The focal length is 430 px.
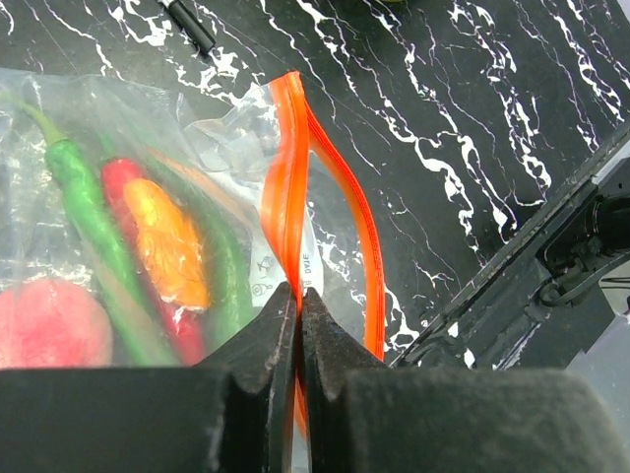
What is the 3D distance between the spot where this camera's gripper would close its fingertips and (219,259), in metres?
0.140

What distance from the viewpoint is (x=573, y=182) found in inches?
18.15

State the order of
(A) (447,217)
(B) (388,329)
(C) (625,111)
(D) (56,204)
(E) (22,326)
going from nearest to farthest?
(E) (22,326)
(D) (56,204)
(B) (388,329)
(A) (447,217)
(C) (625,111)

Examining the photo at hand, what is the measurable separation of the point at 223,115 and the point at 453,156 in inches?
8.49

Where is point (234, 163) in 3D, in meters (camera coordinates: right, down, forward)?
(-0.059, -0.054, 0.313)

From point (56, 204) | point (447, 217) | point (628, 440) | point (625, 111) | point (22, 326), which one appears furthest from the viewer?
point (625, 111)

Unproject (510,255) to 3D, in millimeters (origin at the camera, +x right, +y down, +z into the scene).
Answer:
(189, 19, 415)

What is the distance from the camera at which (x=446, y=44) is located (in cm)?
41.9

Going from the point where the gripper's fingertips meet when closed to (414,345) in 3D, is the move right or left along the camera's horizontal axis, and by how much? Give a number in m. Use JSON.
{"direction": "right", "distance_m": 0.091}

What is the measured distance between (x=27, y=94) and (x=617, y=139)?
58.9cm

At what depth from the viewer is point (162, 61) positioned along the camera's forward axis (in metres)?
0.312

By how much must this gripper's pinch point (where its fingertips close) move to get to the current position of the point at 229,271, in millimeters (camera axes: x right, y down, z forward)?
(-50, 3, 127)

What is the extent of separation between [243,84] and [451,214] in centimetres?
21.5

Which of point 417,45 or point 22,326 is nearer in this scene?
point 22,326

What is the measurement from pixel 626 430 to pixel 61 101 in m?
0.600

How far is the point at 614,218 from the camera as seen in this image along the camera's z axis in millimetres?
424

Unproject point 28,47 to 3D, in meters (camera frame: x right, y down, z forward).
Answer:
(-0.192, -0.126, 0.278)

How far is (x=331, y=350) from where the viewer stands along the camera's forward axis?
8.7cm

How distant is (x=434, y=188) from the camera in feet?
1.279

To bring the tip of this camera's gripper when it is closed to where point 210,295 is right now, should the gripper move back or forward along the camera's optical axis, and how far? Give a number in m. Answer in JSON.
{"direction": "forward", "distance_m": 0.122}

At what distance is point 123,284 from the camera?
26.6cm

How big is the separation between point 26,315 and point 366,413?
0.284 m

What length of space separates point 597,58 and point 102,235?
565 millimetres

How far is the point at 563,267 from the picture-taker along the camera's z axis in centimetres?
43.1

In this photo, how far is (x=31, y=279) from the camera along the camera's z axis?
0.260m

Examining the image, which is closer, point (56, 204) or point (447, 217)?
point (56, 204)
